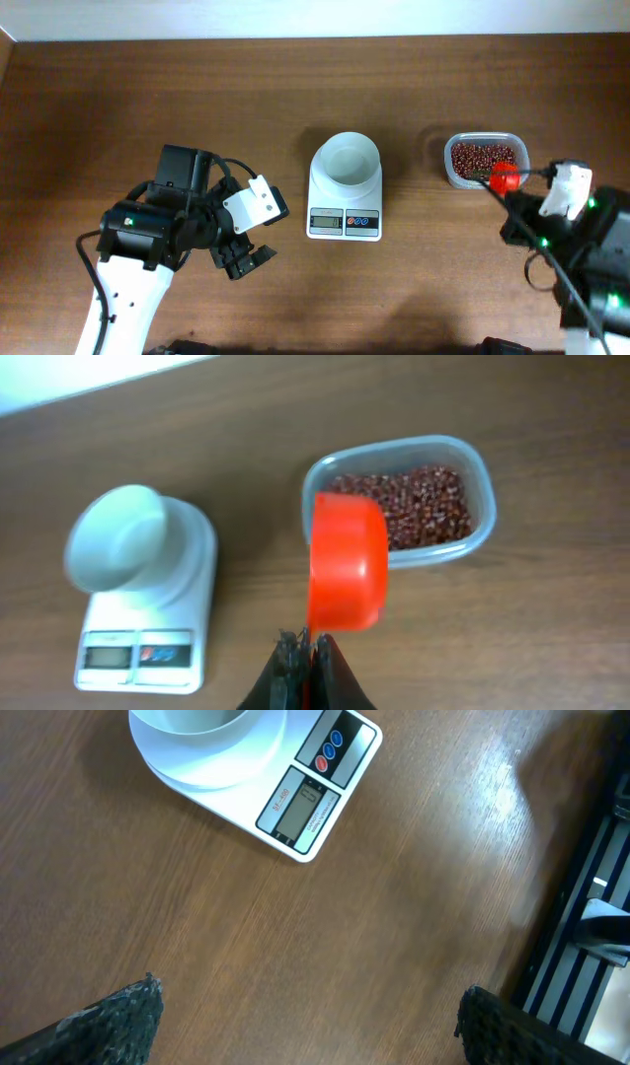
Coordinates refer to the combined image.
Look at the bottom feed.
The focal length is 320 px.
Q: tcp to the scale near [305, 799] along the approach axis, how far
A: Around 0.234 m.
